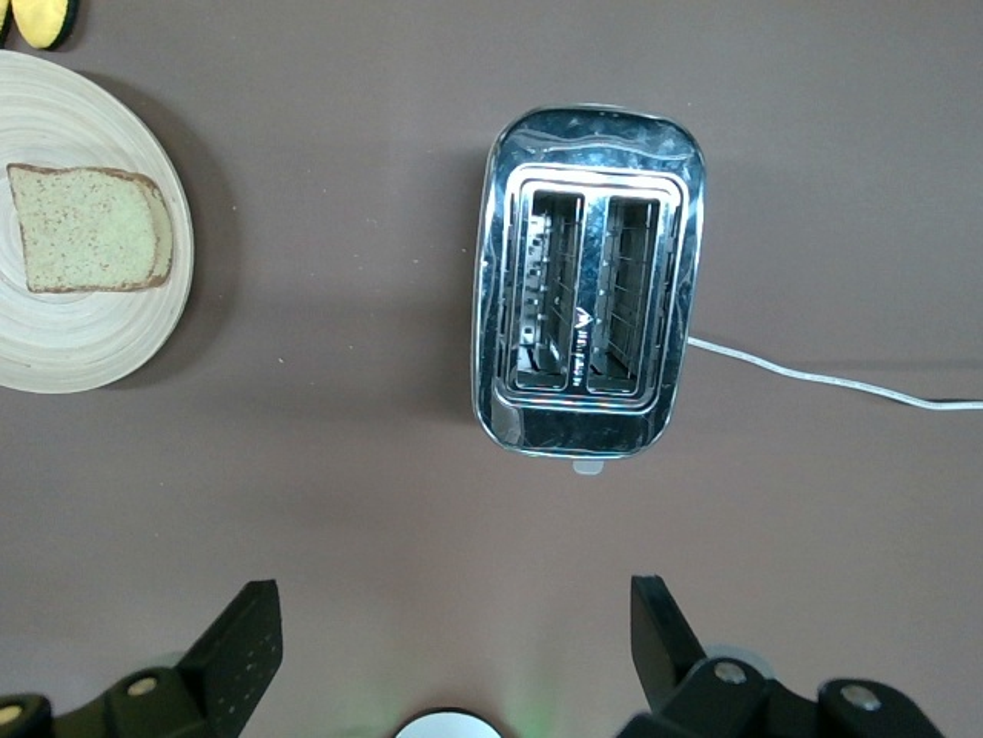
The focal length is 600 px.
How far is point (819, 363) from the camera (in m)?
0.613
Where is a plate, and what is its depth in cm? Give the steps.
Location: (79, 337)
Opposite edges: (97, 85), (97, 386)
Apparent size = 386 - 85 = 301 px
Actual size ≈ 27.5 cm
Distance from the camera = focal length × actual size / apparent size = 600 × 27.5 / 301 = 54.8 cm
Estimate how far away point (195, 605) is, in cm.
66.9
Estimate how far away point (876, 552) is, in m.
0.665
